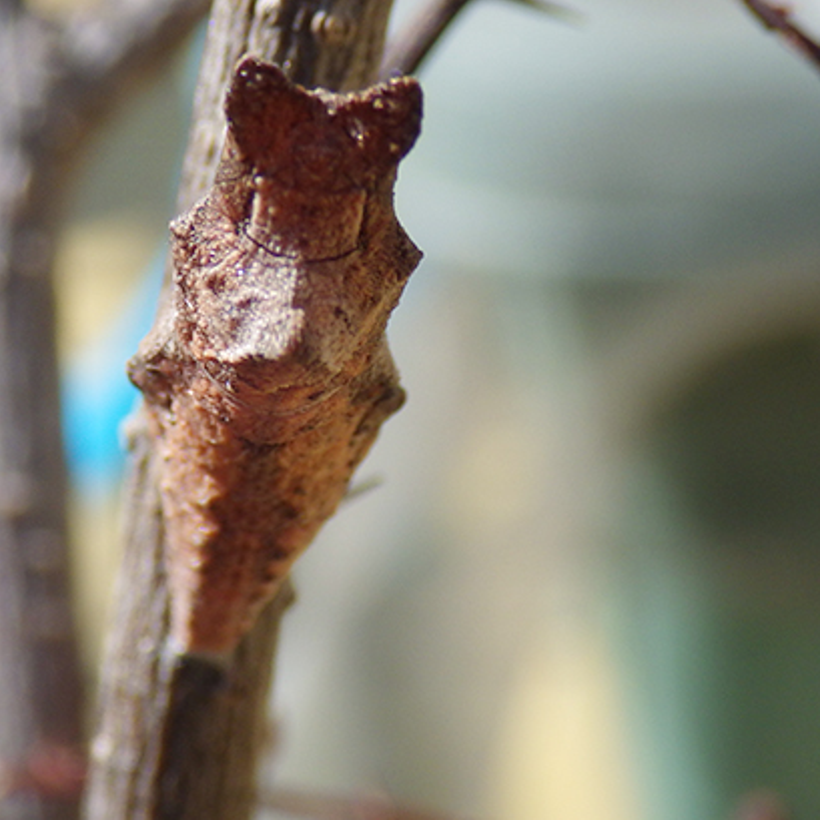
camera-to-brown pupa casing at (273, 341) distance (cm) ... 10.7
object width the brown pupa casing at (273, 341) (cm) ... 1.3
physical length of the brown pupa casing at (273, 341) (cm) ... 3.3
